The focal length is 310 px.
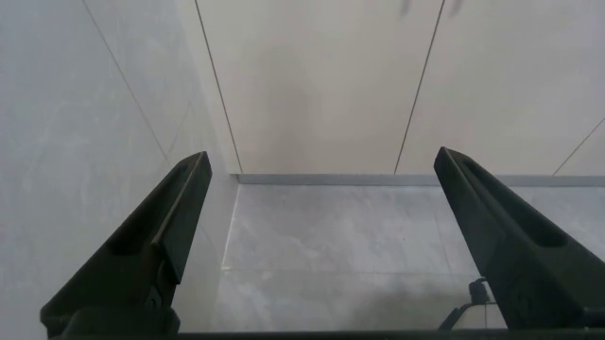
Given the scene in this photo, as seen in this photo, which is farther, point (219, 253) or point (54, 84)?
point (219, 253)

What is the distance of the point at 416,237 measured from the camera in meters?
0.789

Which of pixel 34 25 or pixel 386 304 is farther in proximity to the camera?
pixel 386 304

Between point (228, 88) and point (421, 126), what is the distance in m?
0.424

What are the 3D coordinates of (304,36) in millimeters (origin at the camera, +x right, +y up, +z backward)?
(8, 239, -535)

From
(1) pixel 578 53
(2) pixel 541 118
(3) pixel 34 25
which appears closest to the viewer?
(3) pixel 34 25

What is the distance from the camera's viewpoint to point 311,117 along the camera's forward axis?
665 mm

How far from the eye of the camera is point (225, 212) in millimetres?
768

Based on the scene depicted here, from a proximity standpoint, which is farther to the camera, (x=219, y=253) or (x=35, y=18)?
(x=219, y=253)

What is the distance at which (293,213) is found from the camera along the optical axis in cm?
83.1

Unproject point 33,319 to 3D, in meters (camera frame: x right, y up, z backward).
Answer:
(-0.218, -0.120, -0.249)

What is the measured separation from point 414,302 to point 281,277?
307mm

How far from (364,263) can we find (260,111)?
1.426 ft

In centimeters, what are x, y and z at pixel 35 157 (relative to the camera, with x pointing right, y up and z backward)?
(-21.8, 1.3, -25.0)

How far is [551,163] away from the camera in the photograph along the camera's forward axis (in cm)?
78.0

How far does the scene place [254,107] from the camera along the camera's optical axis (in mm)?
644

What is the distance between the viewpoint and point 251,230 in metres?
0.795

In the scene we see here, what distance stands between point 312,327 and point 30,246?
55.8 cm

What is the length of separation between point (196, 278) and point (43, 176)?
382 millimetres

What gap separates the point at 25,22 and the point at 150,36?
197 millimetres

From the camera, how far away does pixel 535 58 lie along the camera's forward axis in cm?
56.3

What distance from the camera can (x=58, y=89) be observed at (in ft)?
0.895

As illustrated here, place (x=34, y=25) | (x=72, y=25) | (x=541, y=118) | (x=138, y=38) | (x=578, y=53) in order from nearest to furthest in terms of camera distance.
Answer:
(x=34, y=25)
(x=72, y=25)
(x=138, y=38)
(x=578, y=53)
(x=541, y=118)
